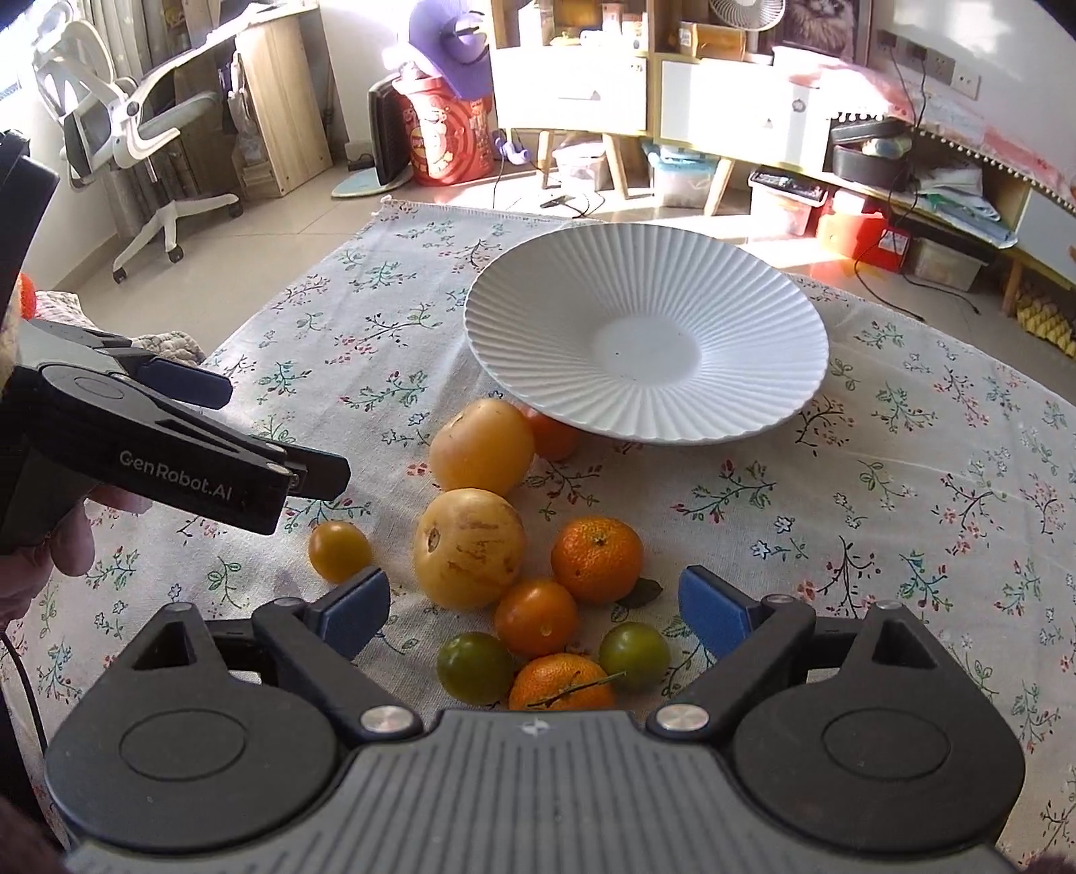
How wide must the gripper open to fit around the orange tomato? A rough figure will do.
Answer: 3cm
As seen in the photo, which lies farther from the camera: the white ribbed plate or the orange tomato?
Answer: I'd go with the white ribbed plate.
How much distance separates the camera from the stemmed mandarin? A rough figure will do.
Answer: Estimated at 16cm.
